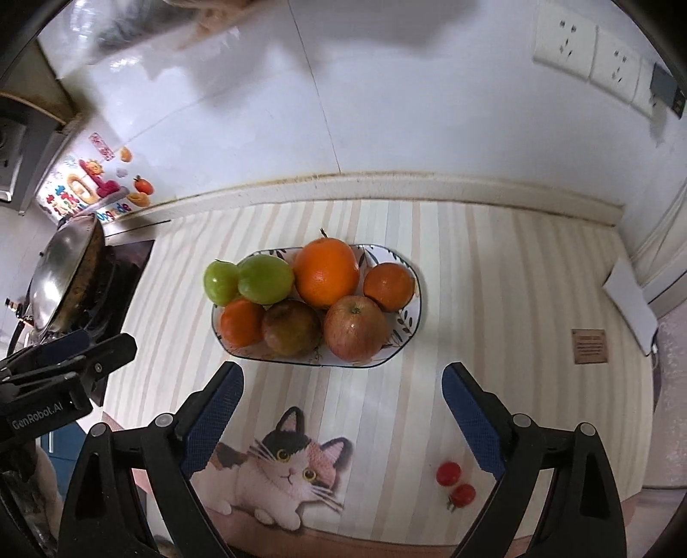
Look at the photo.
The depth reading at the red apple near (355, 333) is 25.0 cm.
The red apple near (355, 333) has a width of 6.5 cm.
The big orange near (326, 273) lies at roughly 27.3 cm from the camera.
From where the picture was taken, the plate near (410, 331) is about 27.7 cm away.
